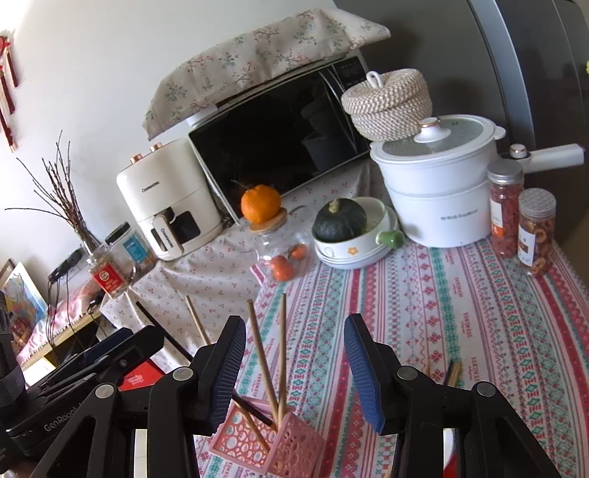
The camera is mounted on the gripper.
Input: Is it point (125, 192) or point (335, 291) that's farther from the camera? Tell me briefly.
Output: It's point (125, 192).
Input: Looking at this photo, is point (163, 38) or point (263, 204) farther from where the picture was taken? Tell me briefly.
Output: My answer is point (163, 38).
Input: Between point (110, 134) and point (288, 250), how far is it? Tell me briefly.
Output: About 30.3 in.
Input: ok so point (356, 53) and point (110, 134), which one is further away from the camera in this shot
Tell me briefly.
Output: Point (110, 134) is more distant.
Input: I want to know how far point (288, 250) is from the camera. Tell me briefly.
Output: Looks like 23.8 in.
